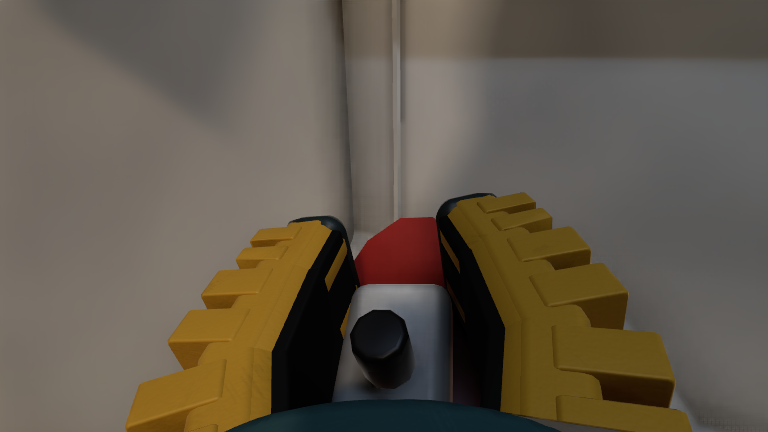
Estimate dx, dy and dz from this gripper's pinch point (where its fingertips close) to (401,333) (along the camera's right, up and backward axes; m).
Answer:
(0.000, -0.009, 0.028)

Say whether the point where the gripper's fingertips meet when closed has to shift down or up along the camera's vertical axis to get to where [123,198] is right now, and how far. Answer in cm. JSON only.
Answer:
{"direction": "up", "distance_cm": 2.2}

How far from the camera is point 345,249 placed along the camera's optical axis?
11.7 centimetres

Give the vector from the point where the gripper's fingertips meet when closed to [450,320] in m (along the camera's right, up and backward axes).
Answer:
(0.014, -0.012, 0.006)

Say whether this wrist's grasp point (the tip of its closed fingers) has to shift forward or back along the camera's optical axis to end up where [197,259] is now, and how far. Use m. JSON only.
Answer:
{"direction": "forward", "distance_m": 0.059}

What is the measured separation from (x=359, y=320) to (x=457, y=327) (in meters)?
0.042

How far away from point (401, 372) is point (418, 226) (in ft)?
0.227

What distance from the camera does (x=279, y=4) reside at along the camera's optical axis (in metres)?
0.200

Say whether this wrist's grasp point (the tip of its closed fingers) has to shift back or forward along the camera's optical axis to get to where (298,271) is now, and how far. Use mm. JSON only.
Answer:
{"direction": "back", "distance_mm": 18}

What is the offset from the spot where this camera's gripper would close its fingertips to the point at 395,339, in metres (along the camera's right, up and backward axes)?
(-0.001, -0.010, 0.029)

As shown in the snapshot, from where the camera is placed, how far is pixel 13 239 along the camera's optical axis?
0.375 ft

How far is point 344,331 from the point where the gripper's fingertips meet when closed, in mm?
21

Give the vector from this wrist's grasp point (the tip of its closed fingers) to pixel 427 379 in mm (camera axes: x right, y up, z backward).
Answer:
(6, -22, 20)

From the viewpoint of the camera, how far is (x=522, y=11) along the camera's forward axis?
0.213 meters

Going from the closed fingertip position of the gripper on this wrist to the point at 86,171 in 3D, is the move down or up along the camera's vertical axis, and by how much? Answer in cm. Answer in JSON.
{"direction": "up", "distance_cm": 3.0}

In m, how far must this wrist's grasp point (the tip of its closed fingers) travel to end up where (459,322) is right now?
0.025

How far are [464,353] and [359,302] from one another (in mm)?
33

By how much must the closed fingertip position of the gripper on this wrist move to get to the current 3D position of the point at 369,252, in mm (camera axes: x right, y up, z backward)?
(-9, 3, -32)

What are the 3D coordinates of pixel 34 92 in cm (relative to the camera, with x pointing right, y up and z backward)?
(-9.5, 3.4, -11.4)

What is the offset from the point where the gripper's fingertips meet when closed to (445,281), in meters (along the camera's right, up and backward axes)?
(0.015, -0.004, -0.008)
